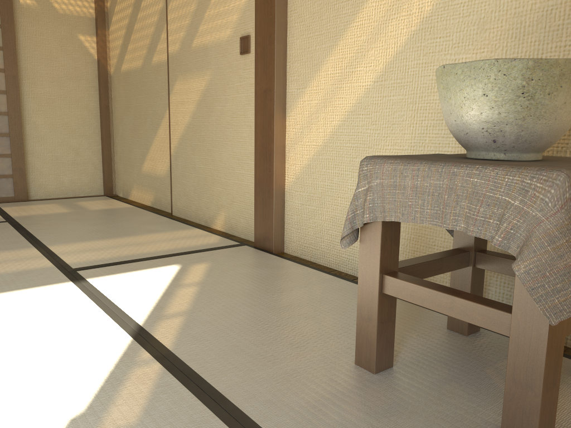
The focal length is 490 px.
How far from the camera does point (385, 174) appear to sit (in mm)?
1238

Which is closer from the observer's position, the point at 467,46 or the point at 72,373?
the point at 72,373

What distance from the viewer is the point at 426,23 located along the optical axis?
74.0 inches

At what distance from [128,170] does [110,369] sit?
139 inches

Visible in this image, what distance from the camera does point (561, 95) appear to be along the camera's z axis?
1.08m

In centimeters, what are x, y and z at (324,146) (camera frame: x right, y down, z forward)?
(19, -33, 240)

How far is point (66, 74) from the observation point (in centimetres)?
461

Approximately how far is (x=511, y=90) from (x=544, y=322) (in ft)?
1.63

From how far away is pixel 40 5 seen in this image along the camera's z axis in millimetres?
4405

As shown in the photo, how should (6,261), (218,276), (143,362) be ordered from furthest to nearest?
(6,261) → (218,276) → (143,362)

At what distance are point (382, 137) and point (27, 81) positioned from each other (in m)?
3.68

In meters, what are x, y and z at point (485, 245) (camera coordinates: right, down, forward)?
(0.65, 0.10, 1.61)

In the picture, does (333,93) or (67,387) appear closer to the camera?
(67,387)

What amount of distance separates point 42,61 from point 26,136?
2.29 ft

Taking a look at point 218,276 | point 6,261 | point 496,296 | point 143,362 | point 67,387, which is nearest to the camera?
point 67,387

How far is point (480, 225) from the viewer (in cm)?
104

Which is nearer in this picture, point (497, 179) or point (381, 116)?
point (497, 179)

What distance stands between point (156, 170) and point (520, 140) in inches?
134

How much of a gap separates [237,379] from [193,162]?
94.6 inches

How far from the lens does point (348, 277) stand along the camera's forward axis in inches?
89.8

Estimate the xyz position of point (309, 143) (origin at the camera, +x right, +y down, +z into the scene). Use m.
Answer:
(0.12, -0.35, 2.49)

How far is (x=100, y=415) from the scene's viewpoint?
45.1 inches

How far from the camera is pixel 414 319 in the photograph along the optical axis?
1.76 meters
